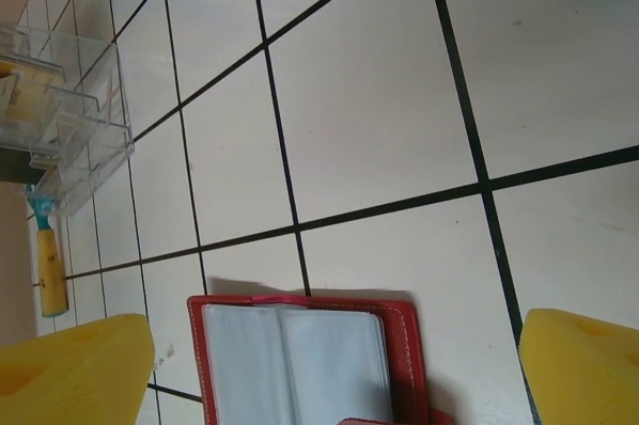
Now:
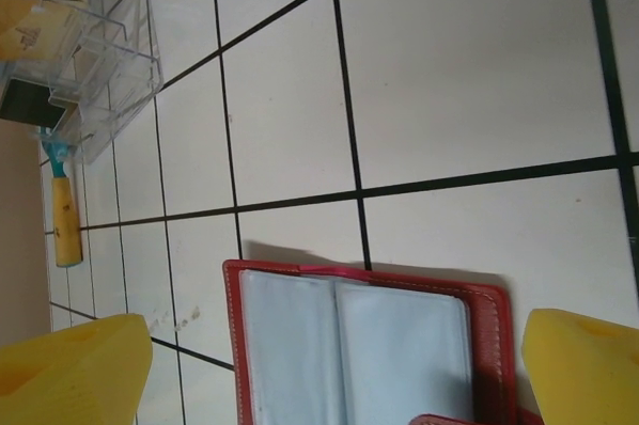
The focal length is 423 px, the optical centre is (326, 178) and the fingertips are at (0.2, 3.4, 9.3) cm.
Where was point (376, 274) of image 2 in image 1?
[314, 299]
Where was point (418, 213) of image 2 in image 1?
[342, 241]
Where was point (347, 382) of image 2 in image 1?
[295, 401]
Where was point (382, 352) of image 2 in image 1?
[319, 369]
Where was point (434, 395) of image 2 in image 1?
[362, 403]
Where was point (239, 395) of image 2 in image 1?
out of view
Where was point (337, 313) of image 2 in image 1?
[283, 337]
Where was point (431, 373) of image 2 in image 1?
[358, 383]
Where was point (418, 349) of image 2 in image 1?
[347, 363]
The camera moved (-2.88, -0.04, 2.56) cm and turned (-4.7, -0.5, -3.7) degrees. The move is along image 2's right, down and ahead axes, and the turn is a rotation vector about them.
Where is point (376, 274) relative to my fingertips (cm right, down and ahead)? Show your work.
Same point in image 1: (314, 299)
Lens distortion: small
With the camera's turn undone = (314, 299) rotated by (4.7, 0.5, 3.7) degrees = (311, 261)
Shift in x = 311 - 376 = -65 px
Pixels from centre = 311 - 326 = -15 px
Depth = (focal length · move right - pixels from centre · move ahead) / shift = (423 · (-2.88) - (-15) · 2.56) / (-65) = (-1218.24 - (-38.4)) / (-65) = -1179.84 / (-65) = 18.2 cm
Right of the camera = (x - centre x) · depth / focal length = (376 - 326) · 18.2 / 423 = 2.2 cm
Down from the camera = (y - centre y) · depth / focal length = (274 - 178) · 18.2 / 423 = 4.1 cm
From the fingertips = (right, down, depth) - fingertips = (2.2, 4.1, 18.2) - (0.2, 3.4, 9.3) = (2.0, 0.7, 8.9) cm
If I closed now, would that point be between the fingertips? no
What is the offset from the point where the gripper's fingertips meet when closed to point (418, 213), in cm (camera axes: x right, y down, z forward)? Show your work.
Same point in image 1: (342, 241)
Lens distortion: small
With the camera's turn undone = (342, 241) rotated by (4.7, 0.5, 3.7) degrees = (343, 207)
Shift in x = 343 - 418 = -75 px
Pixels from centre = 343 - 326 = 17 px
Depth = (focal length · move right - pixels from centre · move ahead) / shift = (423 · (-2.88) - 17 · 2.56) / (-75) = (-1218.24 - 43.52) / (-75) = -1261.76 / (-75) = 16.8 cm
Right of the camera = (x - centre x) · depth / focal length = (418 - 326) · 16.8 / 423 = 3.7 cm
Down from the camera = (y - centre y) · depth / focal length = (213 - 178) · 16.8 / 423 = 1.4 cm
From the fingertips = (right, down, depth) - fingertips = (3.7, 1.4, 16.8) - (0.2, 3.4, 9.3) = (3.5, -2.0, 7.5) cm
If I closed now, would that point be between the fingertips? no
